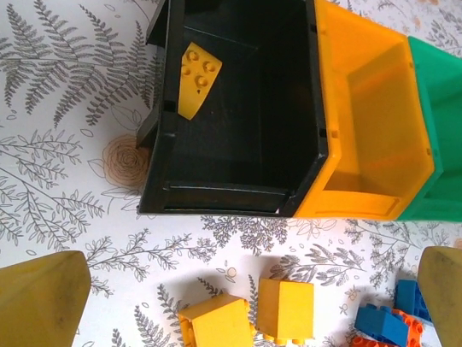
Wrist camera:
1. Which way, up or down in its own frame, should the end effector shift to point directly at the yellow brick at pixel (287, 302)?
down
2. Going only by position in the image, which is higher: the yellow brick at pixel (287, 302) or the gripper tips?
the gripper tips
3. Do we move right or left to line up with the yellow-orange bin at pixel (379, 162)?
right
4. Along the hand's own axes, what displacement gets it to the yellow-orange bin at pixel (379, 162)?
13.0 cm right, then 9.2 cm down, then 22.2 cm forward
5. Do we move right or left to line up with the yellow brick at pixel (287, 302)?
right
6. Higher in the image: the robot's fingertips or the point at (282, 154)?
the point at (282, 154)
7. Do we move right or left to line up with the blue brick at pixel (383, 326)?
right
